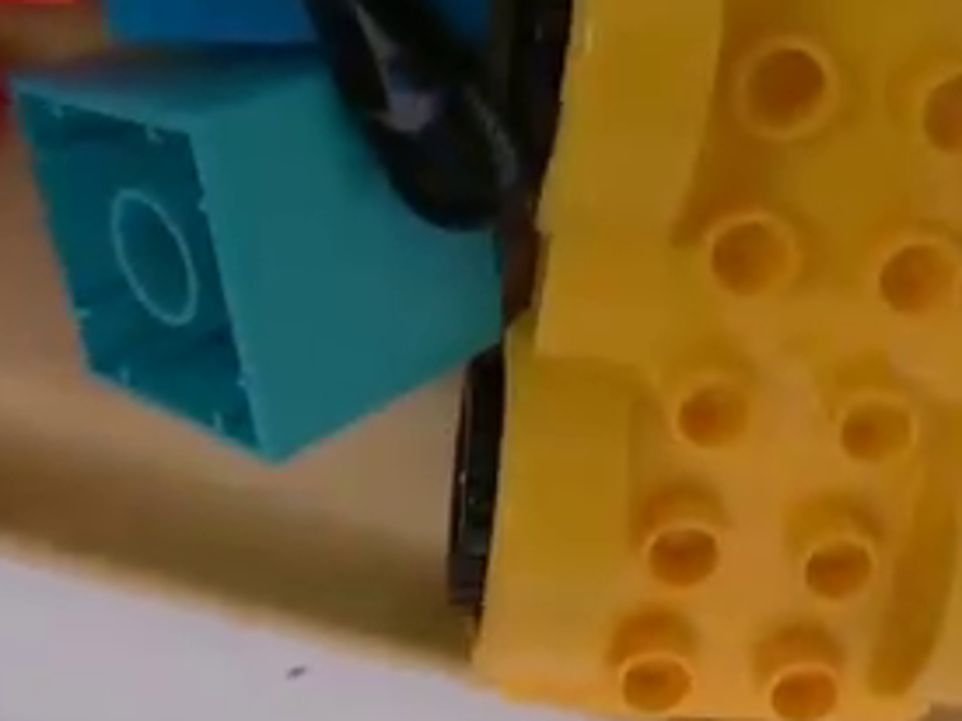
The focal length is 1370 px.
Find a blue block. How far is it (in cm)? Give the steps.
Location: (253, 285)
Edges: (220, 54), (327, 435)
Size in the image = √((327 - 220)² + (435 - 54)²) = 396 px
True size ≈ 3.5 cm
Distance = focal length · true size / size in the image = 1370 · 3.5 / 396 = 12.1 cm
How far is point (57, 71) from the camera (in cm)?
13.1
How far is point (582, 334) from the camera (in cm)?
13.2
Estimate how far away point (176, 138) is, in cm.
12.1
